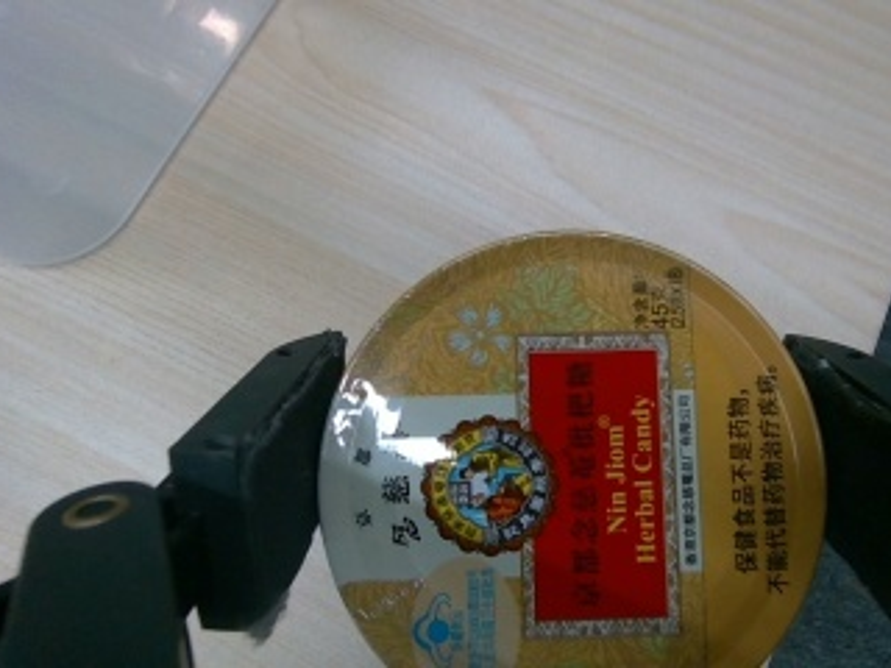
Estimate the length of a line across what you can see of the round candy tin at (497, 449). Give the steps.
Real size ~ 5.9 cm
Opposite edges: (324, 449), (819, 449)
Size in the image = 819 - 324 = 495 px
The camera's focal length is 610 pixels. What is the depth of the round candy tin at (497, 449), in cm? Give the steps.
Distance from the camera = focal length * real size / size in the image = 610 * 5.9 / 495 = 7.3 cm
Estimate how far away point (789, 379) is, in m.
0.073
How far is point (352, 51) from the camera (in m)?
0.198
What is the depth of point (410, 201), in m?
0.188
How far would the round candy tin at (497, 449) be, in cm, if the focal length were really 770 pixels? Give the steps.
Distance from the camera = focal length * real size / size in the image = 770 * 5.9 / 495 = 9.2 cm
